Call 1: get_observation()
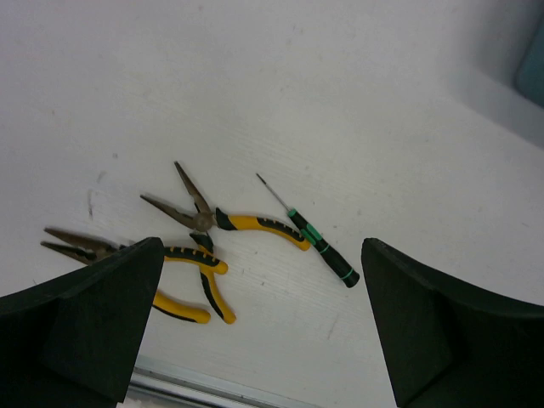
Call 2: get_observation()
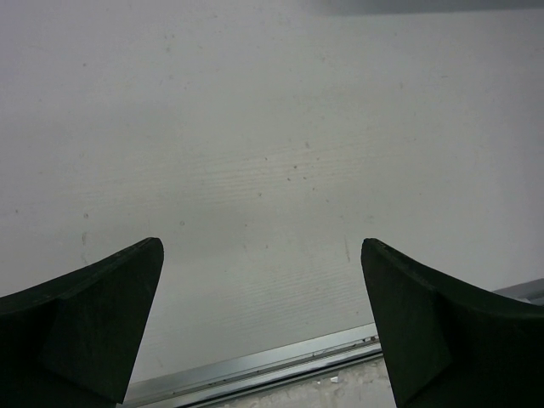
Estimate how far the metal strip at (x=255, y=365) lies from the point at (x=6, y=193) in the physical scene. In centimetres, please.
29.4
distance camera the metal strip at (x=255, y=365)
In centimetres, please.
34.1
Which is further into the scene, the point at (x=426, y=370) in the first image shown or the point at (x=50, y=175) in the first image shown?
point at (x=50, y=175) in the first image shown
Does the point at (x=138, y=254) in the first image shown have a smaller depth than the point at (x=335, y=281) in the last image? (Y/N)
Y
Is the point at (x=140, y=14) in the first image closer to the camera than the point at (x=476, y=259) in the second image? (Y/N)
Y
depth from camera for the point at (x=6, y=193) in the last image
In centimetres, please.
30.8
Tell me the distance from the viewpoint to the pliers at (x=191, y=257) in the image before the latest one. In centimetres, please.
28.8
